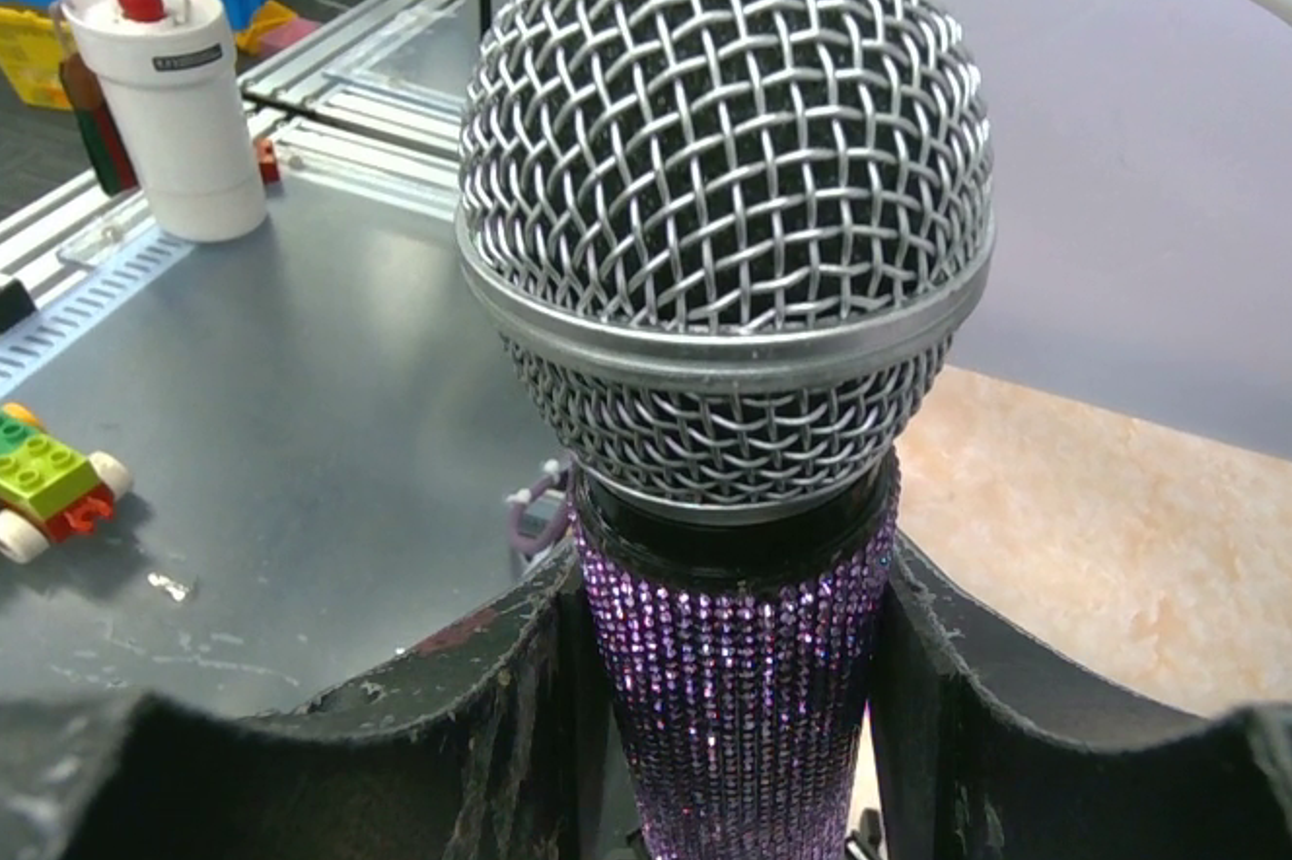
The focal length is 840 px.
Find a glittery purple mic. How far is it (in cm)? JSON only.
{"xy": [734, 656], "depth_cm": 10.0}
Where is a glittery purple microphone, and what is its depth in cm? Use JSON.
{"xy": [728, 222], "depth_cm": 6.8}
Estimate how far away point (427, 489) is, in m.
0.519
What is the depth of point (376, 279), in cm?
64.0
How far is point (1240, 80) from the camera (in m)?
0.559
